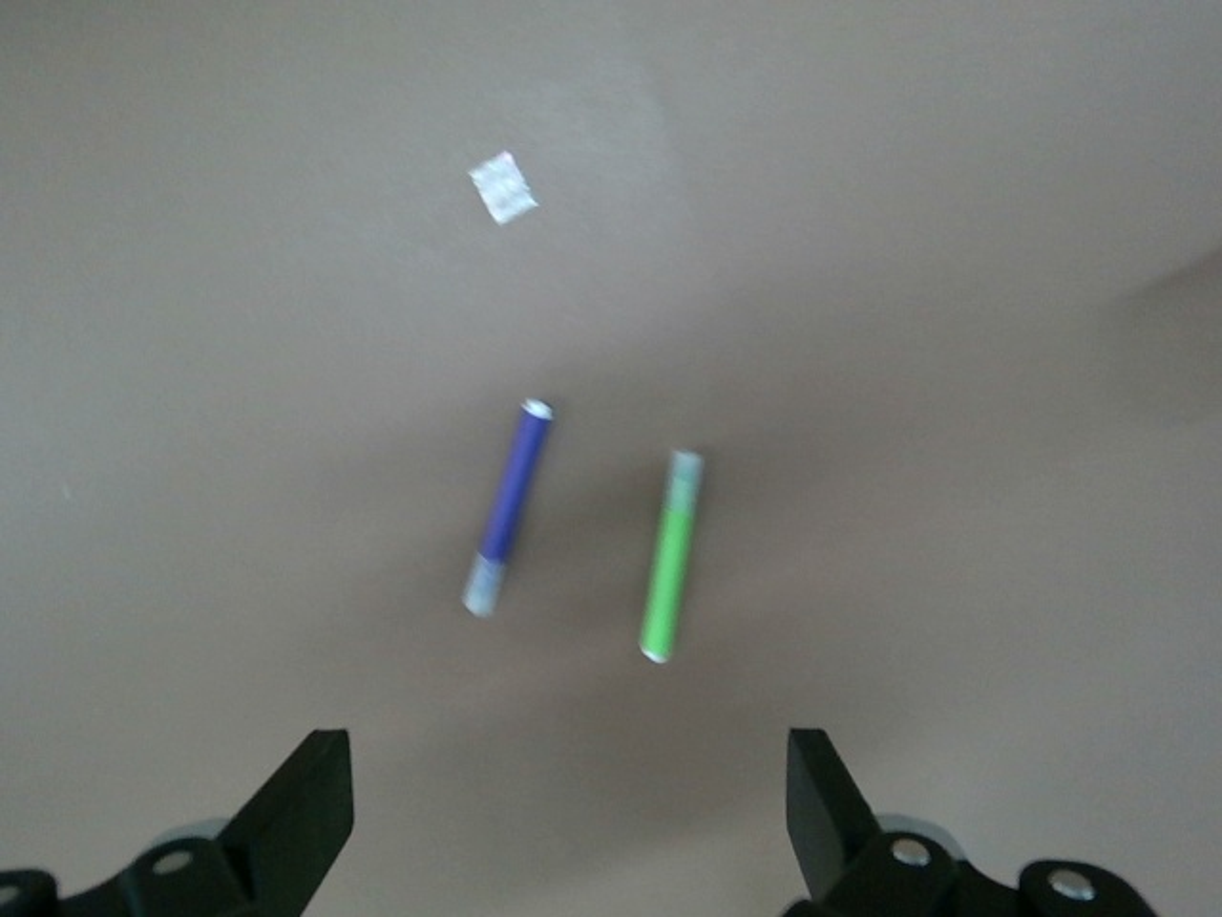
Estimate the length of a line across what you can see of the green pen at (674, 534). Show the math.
True size: about 13.1 cm
Opposite edges: (654, 659), (689, 452)
Size in pixels = sqrt((689 - 654)^2 + (659 - 452)^2) = 210 px
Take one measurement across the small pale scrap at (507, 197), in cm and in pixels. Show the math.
True size: about 3.1 cm
Opposite edges: (488, 161), (518, 217)
Size in pixels = sqrt((518 - 488)^2 + (217 - 161)^2) = 64 px
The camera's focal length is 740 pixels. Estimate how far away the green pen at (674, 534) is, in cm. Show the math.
Distance from the camera = focal length * true size / size in pixels = 740 * 13.1 / 210 = 46.2 cm
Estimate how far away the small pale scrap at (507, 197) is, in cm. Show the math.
Distance from the camera = focal length * true size / size in pixels = 740 * 3.1 / 64 = 35.8 cm
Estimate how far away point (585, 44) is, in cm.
37.0
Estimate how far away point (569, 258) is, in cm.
39.8
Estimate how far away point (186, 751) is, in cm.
46.5
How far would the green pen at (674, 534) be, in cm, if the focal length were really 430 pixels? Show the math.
Distance from the camera = focal length * true size / size in pixels = 430 * 13.1 / 210 = 26.8 cm
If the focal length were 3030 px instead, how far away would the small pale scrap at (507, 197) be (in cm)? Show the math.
Distance from the camera = focal length * true size / size in pixels = 3030 * 3.1 / 64 = 146.8 cm
